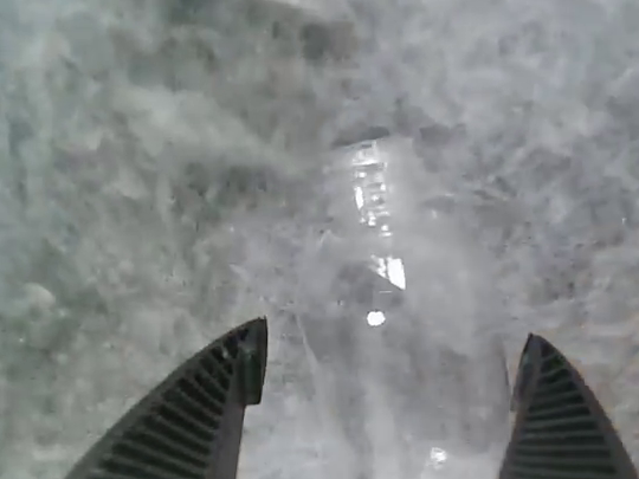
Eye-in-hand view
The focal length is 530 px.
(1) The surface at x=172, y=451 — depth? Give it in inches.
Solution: 4 inches.
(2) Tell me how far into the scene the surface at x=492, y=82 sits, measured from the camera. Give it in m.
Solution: 0.12 meters.
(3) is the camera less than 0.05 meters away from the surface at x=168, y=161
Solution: No.
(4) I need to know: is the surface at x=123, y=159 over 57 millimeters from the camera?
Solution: Yes.
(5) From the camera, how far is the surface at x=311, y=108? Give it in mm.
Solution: 124 millimeters.
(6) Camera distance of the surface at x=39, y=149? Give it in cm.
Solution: 12 centimeters.
